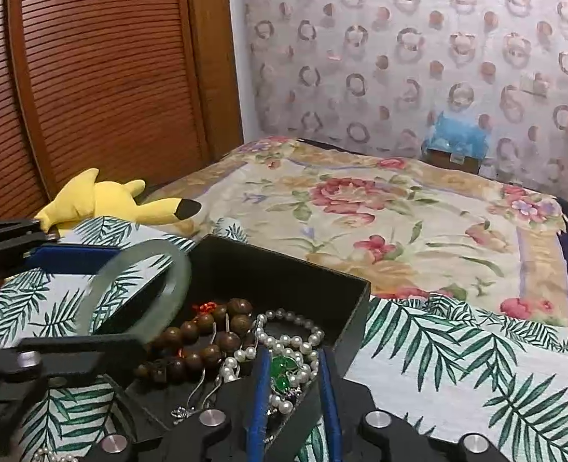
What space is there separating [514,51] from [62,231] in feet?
6.828

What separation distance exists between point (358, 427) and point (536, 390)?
0.586ft

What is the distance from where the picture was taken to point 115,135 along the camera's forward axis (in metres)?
0.975

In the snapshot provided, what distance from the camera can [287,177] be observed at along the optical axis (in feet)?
3.903

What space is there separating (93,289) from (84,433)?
107 mm

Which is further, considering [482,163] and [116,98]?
[482,163]

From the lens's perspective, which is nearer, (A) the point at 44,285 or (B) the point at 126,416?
(B) the point at 126,416

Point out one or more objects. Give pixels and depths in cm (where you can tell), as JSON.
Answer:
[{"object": "box", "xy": [351, 315]}, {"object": "white pearl strand", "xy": [291, 334]}, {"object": "brown wooden bead bracelet", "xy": [203, 339]}, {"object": "green stone pendant", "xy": [279, 375], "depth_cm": 16.5}, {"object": "soft palm-leaf printed cloth", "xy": [478, 396], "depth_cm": 15.5}]

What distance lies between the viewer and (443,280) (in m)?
0.644

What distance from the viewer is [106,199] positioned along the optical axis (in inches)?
26.67

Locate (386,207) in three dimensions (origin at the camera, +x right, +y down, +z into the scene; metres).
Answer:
(0.313, -0.078, 0.948)

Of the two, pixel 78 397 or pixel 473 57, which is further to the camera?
pixel 473 57

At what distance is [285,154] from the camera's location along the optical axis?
133.4cm

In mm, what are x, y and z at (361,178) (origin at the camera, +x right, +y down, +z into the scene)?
(280, -197, 1137)

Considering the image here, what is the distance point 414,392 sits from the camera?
6.59 inches

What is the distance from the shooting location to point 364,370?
18.7 cm

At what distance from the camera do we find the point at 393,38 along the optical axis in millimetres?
1537

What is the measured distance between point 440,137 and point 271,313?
1.784 metres
